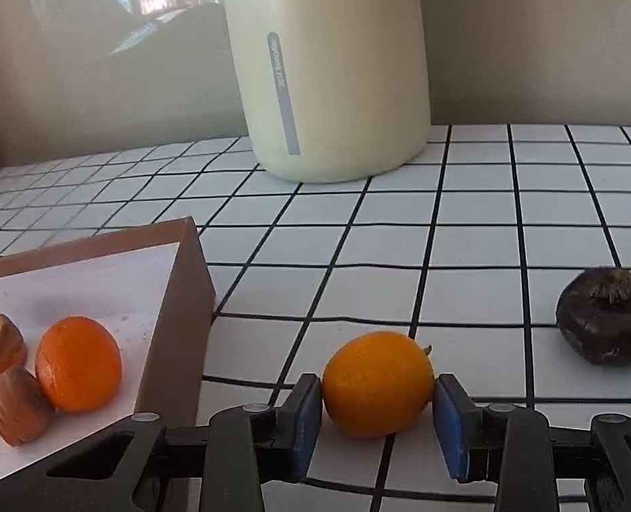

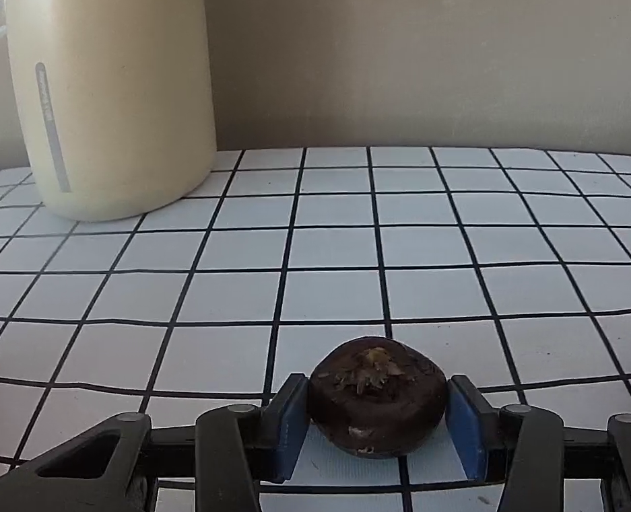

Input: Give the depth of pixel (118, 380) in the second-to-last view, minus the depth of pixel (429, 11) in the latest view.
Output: -151 millimeters
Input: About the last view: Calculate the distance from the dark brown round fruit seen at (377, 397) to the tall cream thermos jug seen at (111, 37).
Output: Approx. 232 millimeters
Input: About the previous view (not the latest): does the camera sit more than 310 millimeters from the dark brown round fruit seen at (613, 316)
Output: No
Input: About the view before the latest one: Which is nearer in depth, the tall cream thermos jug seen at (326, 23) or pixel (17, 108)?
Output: The tall cream thermos jug seen at (326, 23)
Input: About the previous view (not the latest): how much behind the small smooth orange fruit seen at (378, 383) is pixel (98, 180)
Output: Approx. 300 millimeters
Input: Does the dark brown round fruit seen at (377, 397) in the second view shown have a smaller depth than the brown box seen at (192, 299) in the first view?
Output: Yes
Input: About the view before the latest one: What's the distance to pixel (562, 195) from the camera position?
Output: Approx. 271 millimeters
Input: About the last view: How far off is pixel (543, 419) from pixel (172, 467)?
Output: Approx. 75 millimeters
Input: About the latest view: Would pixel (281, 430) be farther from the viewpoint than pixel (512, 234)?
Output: No
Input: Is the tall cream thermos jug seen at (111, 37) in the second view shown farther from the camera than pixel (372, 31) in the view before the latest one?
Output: No
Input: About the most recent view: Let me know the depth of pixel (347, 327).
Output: Approx. 211 millimeters
